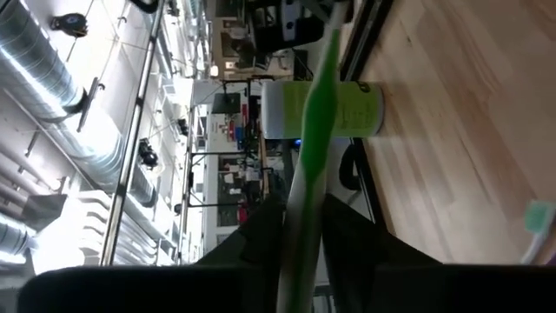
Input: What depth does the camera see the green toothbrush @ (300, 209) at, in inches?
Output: I'd say 3.6 inches.
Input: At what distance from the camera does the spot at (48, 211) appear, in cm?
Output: 209.4 centimetres, roughly.
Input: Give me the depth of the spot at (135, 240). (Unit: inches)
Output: I'd estimate 131.5 inches.
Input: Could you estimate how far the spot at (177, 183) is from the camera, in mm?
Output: 4157 millimetres from the camera.
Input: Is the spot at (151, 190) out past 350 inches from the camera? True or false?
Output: False
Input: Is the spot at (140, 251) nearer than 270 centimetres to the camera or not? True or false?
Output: False
